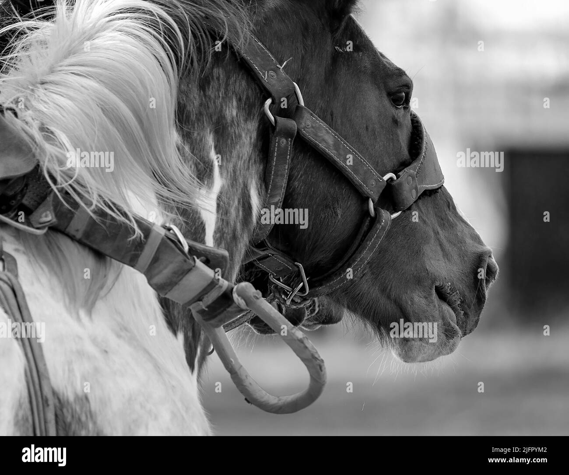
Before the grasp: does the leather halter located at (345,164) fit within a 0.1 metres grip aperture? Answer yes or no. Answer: No
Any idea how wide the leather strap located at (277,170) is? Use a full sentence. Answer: Measured across, the leather strap located at (277,170) comes to 0.03 metres.
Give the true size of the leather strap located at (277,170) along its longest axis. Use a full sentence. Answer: End to end, the leather strap located at (277,170) spans about 0.16 metres.
